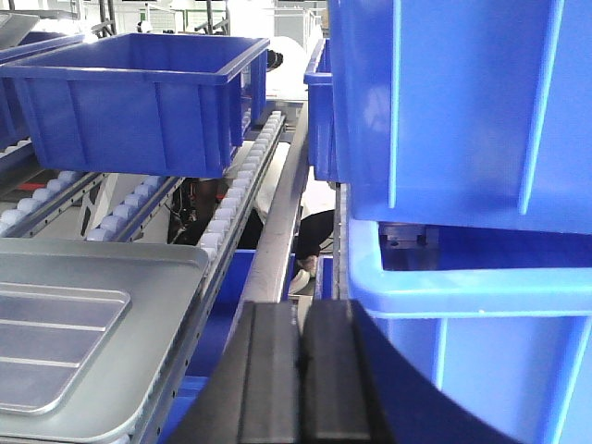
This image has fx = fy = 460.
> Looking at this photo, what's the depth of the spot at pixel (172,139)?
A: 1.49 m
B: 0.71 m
B: 0.71 m
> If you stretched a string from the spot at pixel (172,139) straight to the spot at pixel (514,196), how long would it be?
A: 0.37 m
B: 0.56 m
B: 0.56 m
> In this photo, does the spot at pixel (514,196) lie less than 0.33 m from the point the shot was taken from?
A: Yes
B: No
A: Yes
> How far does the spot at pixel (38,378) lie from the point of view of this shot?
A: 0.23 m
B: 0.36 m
B: 0.36 m
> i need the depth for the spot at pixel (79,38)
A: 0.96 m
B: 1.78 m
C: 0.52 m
A: 0.96 m
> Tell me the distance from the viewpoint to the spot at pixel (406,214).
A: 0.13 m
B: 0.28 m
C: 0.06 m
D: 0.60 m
B: 0.28 m
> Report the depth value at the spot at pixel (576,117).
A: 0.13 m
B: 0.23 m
B: 0.23 m
